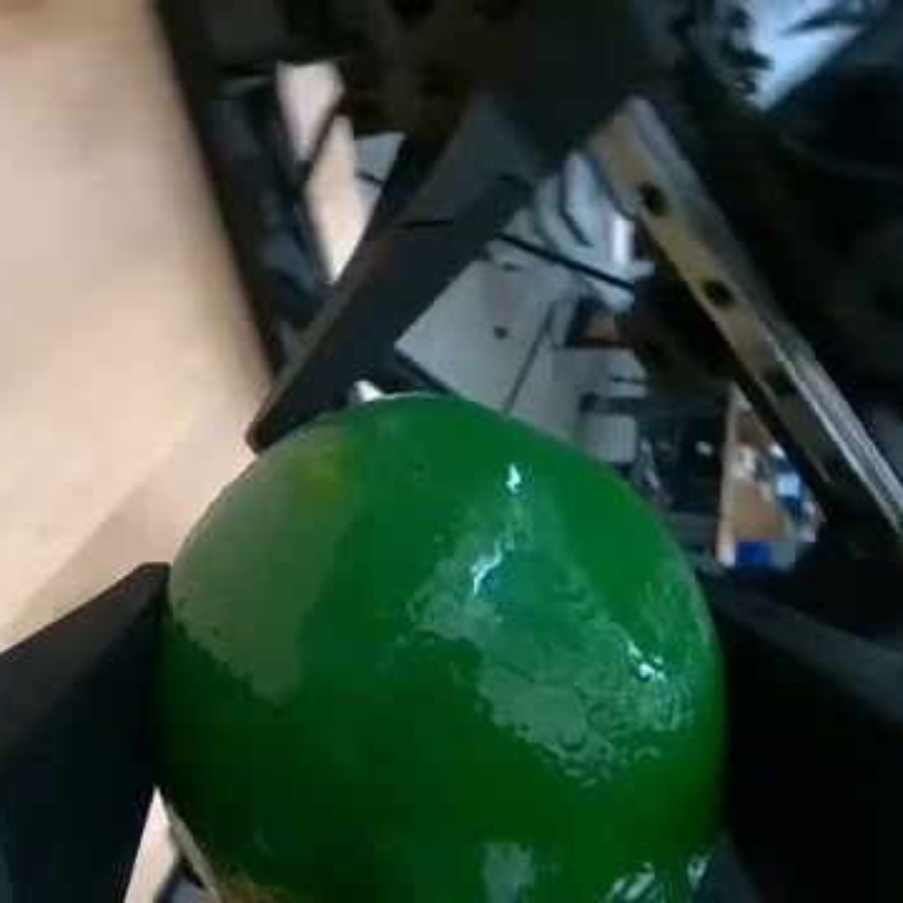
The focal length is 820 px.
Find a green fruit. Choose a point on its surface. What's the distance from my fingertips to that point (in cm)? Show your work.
Where the fingertips would meet: pixel (415, 601), depth ≈ 11.0 cm
Green fruit: pixel (442, 691), depth ≈ 7.0 cm
Forward = object depth - fingertip depth = 7.0 - 11.0 = -4.0 cm
Right of the fingertips ≈ -0.1 cm
Down from the fingertips ≈ 0.1 cm
Straight-line distance = √(forward² + right² + down²) = √((-4.0)² + (-0.1)² + 0.1²) = 4.0 cm
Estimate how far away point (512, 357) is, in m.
3.83
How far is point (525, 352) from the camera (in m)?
4.00
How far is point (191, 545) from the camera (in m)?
0.09
